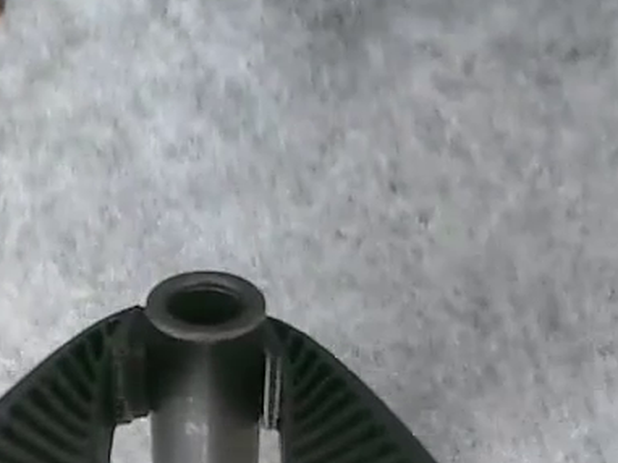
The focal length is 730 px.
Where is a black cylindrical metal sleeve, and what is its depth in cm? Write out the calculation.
Location: (222, 345)
Opposite edges: (148, 389), (262, 389)
Apparent size = 262 - 148 = 114 px
Physical size ≈ 1.9 cm
Depth = focal length · physical size / apparent size = 730 · 1.9 / 114 = 12.2 cm
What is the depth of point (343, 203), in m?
0.206
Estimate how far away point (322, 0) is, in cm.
18.8
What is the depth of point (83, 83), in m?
0.198
